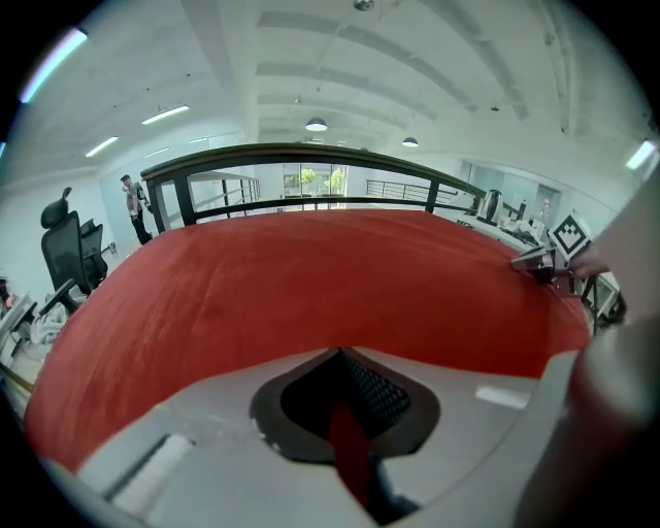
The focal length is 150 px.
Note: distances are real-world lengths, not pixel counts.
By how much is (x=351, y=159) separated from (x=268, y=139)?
7.303 meters

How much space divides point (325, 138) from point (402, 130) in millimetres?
3240

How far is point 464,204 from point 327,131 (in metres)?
5.904

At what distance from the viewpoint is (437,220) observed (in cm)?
64.2

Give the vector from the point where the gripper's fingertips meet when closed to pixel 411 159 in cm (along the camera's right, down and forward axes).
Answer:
(309.3, -456.4, 506.8)

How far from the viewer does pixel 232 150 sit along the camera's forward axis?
1.422 feet

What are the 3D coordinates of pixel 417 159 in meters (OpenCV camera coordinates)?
(3.219, -4.387, 4.983)

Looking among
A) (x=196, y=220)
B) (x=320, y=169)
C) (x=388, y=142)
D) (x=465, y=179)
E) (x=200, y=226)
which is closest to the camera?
(x=200, y=226)

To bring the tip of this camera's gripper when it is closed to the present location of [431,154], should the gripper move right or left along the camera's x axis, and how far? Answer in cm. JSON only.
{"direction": "right", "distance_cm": 349.1}

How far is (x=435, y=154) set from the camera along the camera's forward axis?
166.61 inches

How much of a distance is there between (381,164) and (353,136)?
738.4 cm

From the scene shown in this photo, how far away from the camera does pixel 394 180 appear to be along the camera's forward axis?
637.9 centimetres

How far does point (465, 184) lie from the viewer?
991 millimetres

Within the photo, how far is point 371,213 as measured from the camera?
1.980ft

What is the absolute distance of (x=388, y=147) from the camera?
19.314ft

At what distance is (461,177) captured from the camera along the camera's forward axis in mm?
4192

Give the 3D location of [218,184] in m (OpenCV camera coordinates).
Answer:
(-3.449, -2.539, 3.609)

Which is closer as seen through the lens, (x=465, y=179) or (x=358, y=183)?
(x=465, y=179)

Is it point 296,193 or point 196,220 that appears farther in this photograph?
point 296,193

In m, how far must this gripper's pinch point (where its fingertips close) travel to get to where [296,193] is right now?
8.662

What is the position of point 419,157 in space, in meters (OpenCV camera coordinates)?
(3.252, -4.402, 4.858)

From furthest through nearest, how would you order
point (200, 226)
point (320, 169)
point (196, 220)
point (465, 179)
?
1. point (320, 169)
2. point (465, 179)
3. point (196, 220)
4. point (200, 226)

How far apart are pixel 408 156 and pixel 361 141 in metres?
2.293

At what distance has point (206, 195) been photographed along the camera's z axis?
360.0 centimetres

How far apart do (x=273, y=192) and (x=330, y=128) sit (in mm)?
3940
